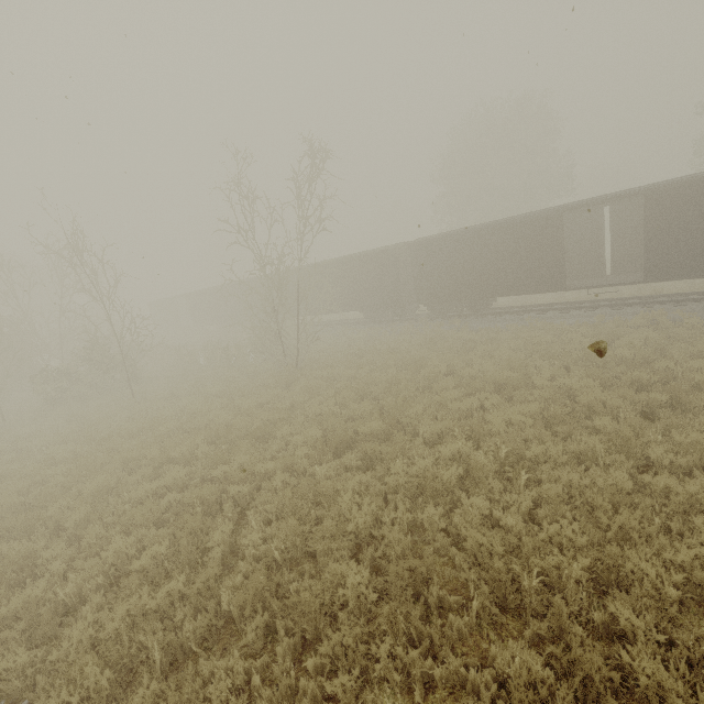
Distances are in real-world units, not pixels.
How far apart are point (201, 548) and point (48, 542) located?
370 centimetres

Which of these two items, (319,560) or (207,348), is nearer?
(319,560)

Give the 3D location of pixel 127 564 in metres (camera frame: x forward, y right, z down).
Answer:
(6.21, -3.97, 3.75)

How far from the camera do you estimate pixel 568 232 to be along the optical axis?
1855cm

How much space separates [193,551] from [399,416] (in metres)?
5.68

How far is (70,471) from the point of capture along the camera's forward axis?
388 inches

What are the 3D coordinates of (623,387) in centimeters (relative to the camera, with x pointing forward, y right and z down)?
(824, 635, 84)

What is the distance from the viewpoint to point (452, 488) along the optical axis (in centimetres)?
610

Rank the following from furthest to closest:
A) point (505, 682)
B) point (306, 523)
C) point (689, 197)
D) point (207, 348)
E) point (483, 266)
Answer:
point (207, 348) > point (483, 266) > point (689, 197) > point (306, 523) > point (505, 682)

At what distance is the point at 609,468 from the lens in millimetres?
5812

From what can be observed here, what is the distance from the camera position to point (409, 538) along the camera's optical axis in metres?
5.43

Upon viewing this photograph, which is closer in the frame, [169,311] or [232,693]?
[232,693]

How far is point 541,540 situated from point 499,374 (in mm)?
6718

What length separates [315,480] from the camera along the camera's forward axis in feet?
25.4

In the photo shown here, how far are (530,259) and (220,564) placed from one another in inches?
686

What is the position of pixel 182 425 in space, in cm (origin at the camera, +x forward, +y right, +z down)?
(1209, -584, 251)

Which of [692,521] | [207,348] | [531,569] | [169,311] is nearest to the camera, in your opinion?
[531,569]

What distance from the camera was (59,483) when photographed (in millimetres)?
9461

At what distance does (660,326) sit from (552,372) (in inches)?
243

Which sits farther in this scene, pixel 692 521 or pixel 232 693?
pixel 692 521

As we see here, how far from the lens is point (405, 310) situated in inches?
908
